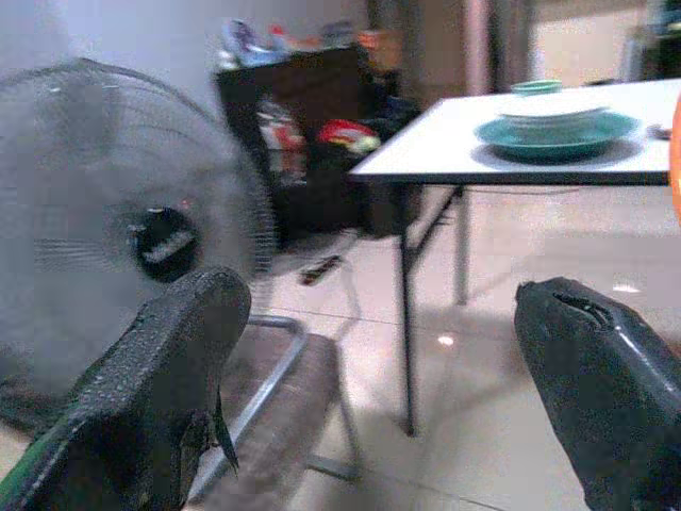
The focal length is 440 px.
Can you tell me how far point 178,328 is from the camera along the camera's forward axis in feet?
0.23

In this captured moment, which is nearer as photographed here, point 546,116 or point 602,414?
point 602,414

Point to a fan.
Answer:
(97, 213)

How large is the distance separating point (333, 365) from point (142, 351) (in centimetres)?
74.4

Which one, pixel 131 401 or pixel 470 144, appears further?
pixel 470 144

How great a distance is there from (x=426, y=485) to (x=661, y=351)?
3.128ft

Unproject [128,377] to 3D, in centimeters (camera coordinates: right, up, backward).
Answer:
(-2.9, -1.7, -5.9)

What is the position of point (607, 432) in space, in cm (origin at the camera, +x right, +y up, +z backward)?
(4.2, -2.8, -6.9)

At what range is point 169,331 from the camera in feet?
0.22

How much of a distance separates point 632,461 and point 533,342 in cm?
2.9

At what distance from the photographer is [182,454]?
0.07m

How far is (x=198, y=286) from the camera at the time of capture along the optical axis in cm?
8.0

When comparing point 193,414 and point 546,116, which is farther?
point 546,116

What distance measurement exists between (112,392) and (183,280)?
0.134ft

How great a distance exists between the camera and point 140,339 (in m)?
0.07

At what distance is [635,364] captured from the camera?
6.5cm

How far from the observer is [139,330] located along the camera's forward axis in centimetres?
6.8

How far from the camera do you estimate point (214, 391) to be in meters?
0.08
